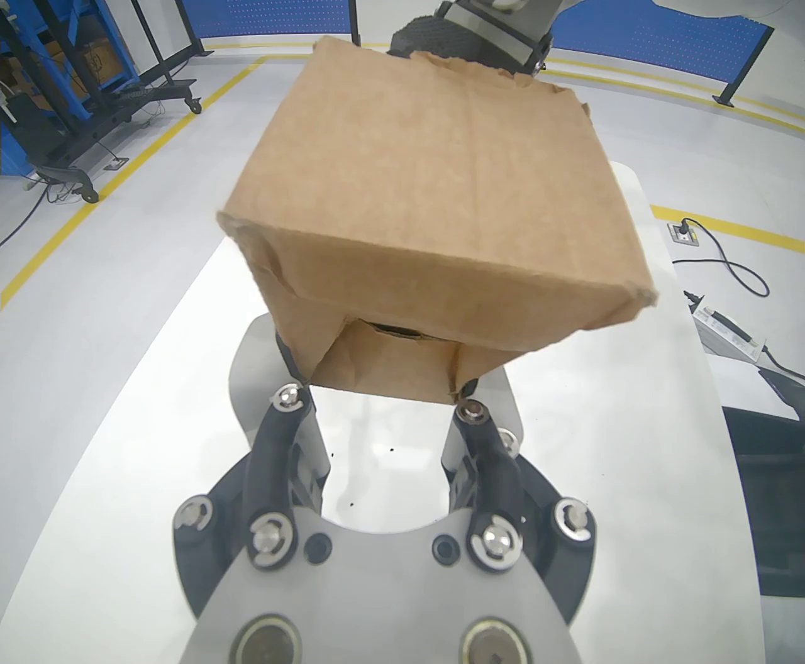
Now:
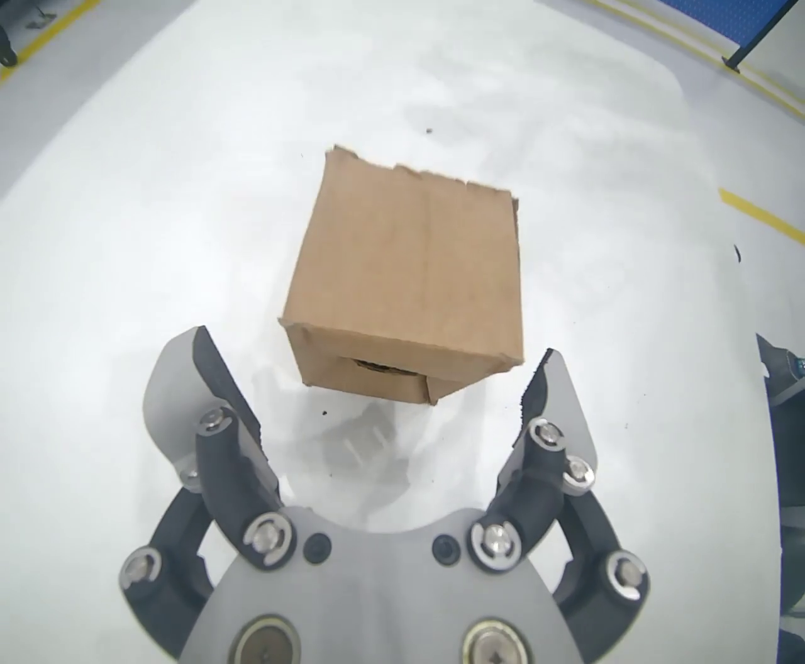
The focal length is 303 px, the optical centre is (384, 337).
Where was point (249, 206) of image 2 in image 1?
hidden
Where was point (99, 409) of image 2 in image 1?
hidden
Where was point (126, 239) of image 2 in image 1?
[221, 389]
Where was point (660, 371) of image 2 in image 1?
[617, 452]
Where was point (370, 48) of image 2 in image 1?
hidden
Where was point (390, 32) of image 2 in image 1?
hidden
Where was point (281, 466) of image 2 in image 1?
hidden
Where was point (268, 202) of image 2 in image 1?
hidden
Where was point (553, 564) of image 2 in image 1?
hidden
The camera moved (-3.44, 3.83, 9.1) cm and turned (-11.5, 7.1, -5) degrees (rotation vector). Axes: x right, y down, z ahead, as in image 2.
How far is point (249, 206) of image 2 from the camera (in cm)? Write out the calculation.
Match in image 1: hidden, so can't triangulate
Estimated depth ≈ 19.8 cm
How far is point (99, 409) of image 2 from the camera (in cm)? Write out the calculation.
Match in image 1: hidden, so can't triangulate
Estimated depth ≈ 14.3 cm
